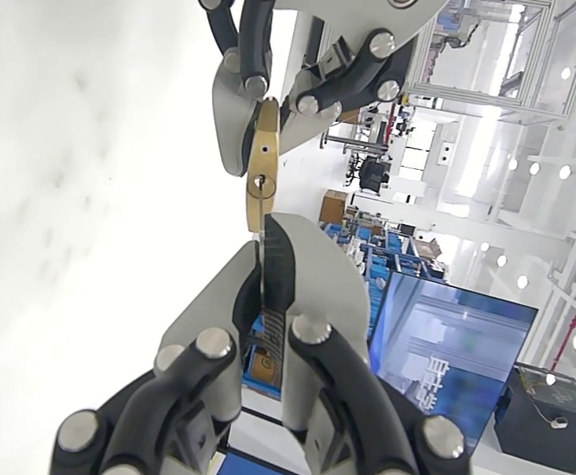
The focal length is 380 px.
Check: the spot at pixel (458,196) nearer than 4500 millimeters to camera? Nope
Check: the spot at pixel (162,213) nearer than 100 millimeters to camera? Nope
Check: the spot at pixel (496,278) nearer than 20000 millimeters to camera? Yep
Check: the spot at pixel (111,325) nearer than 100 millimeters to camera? Nope
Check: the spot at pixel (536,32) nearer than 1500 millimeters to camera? Nope
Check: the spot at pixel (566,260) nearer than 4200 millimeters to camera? Nope
